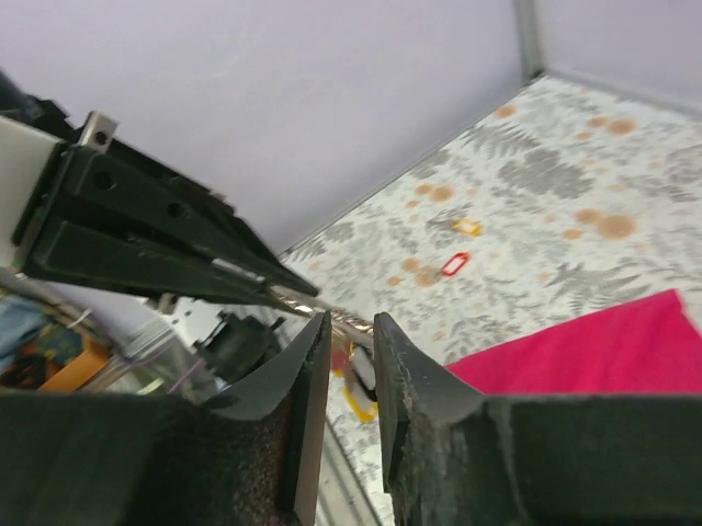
What's the distance from my viewpoint to the small red tag near [452, 264]? Answer in a sentence.
The distance from the camera to the small red tag near [452, 264] comes out to 648 millimetres.
What's the z-distance of the surface at [543, 290] from the camera? Answer in a sentence.
The distance from the camera to the surface at [543, 290] is 561 millimetres.
Please report the distance between the lens and the surface at [262, 398]. Answer in a sentence.
The z-distance from the camera to the surface at [262, 398] is 76 millimetres.
how much farther is the surface at [237, 209] compared to the surface at [414, 494]
Answer in a sentence.
The depth of the surface at [237, 209] minus the depth of the surface at [414, 494] comes out to 740 millimetres.
Okay, the surface at [559, 104] versus the surface at [344, 421]: which one's closer to the camera? Answer in a sentence.
Comparing the surface at [559, 104] and the surface at [344, 421], the smaller distance from the camera belongs to the surface at [344, 421].
How far is the surface at [297, 203] from where the picture was taken? Answer in a sentence.
The range from the camera to the surface at [297, 203] is 855 millimetres.
